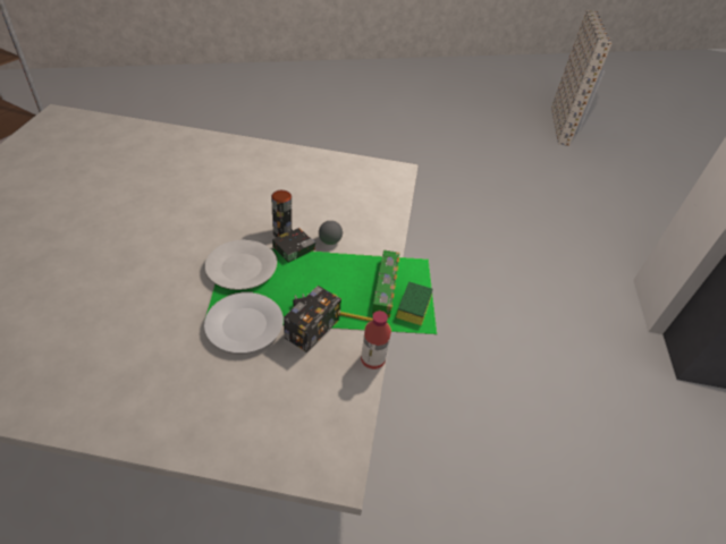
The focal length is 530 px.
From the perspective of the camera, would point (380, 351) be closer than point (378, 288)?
Yes

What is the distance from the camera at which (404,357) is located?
2.129 m

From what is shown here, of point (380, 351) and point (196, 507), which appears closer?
point (380, 351)

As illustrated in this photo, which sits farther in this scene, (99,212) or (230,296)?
(99,212)

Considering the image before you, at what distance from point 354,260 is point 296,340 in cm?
31.9

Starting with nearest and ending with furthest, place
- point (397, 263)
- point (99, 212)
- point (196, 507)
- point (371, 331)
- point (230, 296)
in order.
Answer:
point (371, 331)
point (230, 296)
point (397, 263)
point (99, 212)
point (196, 507)

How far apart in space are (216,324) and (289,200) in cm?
37.1

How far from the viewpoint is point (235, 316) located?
4.024ft

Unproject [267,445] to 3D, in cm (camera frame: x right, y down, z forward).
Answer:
(-18.5, 33.6, 101.8)

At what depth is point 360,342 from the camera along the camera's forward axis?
1.212 metres

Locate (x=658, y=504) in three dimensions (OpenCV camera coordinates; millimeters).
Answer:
(1000, 789, 1788)

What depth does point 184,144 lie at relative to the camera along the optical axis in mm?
1719

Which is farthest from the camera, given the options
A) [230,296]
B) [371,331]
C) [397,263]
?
[397,263]

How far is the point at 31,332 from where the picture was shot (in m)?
1.155

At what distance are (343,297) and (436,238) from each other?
4.740ft

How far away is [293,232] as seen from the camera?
1.412 m

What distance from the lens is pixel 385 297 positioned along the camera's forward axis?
49.69 inches

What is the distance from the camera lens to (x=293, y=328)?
114.8cm

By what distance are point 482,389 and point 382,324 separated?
112.2 cm

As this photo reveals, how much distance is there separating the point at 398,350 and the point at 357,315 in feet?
3.066

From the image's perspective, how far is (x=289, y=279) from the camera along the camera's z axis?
133.1cm

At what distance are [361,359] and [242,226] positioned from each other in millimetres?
544

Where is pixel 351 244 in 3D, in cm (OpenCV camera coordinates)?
(-3.3, -7.6, 144.7)
